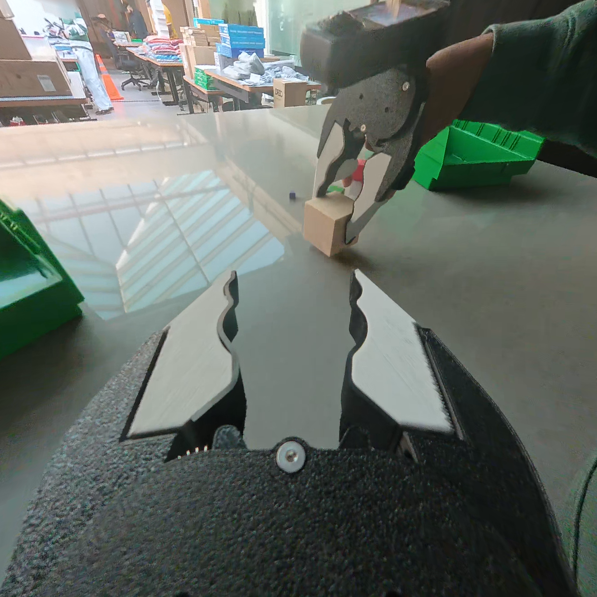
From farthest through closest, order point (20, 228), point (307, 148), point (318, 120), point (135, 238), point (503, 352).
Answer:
point (318, 120) → point (307, 148) → point (135, 238) → point (503, 352) → point (20, 228)

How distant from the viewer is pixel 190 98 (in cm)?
414.1

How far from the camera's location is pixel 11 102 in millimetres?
1548

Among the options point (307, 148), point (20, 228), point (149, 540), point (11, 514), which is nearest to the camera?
point (149, 540)

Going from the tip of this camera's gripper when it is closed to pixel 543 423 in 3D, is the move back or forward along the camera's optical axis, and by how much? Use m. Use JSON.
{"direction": "forward", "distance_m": 0.039}

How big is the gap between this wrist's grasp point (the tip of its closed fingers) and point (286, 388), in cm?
10.0

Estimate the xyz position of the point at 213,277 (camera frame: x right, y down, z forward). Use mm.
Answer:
(-97, -24, 285)

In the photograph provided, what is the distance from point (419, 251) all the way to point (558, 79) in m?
0.18

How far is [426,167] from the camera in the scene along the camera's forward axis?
463mm

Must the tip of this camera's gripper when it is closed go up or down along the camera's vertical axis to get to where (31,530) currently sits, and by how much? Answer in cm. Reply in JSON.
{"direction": "down", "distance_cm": 5.7}

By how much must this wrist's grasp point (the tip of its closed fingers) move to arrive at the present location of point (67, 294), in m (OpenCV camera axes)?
(-0.192, 0.011, 0.055)

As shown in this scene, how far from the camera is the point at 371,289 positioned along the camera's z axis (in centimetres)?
11.6

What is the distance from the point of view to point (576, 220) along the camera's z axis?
41.5 centimetres

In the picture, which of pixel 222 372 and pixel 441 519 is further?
pixel 222 372

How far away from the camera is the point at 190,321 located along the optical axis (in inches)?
3.74

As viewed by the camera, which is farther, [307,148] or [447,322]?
[307,148]

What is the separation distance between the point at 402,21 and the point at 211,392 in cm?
23.4

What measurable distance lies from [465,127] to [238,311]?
0.69 meters

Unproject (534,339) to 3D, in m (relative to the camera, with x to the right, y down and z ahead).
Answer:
(0.231, 0.040, 0.245)

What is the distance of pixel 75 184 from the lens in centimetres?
42.3

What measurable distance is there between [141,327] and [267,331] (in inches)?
4.63

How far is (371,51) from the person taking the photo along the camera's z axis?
0.16 meters

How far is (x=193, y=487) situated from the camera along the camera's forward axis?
0.05 metres

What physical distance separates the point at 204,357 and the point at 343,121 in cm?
26.7

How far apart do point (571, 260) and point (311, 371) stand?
0.40m

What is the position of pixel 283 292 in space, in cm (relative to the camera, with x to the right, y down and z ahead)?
(-1.7, -0.7, 27.4)

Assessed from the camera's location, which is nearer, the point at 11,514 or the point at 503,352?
the point at 11,514
